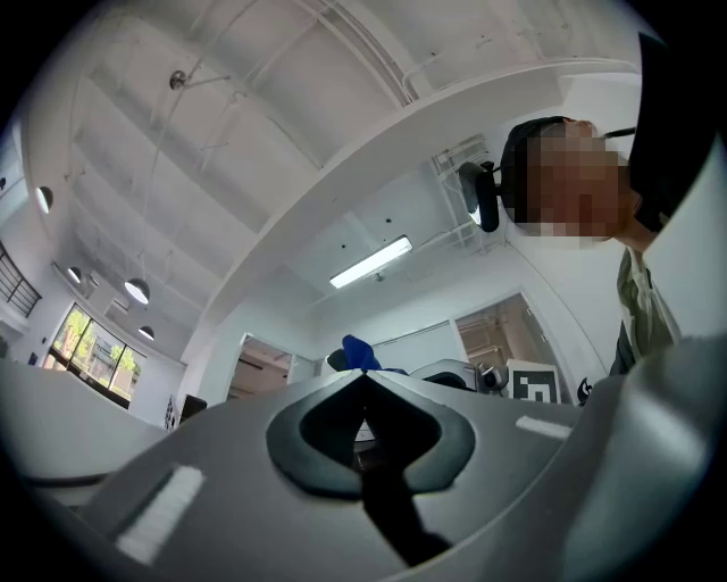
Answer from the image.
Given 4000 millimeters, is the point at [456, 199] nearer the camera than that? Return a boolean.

true

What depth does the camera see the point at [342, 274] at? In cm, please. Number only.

226.7

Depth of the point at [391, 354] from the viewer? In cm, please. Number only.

243.3

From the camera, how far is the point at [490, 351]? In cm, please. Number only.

232.6

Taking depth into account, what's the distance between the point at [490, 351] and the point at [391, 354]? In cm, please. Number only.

164.3

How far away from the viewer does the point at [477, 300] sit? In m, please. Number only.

2.108

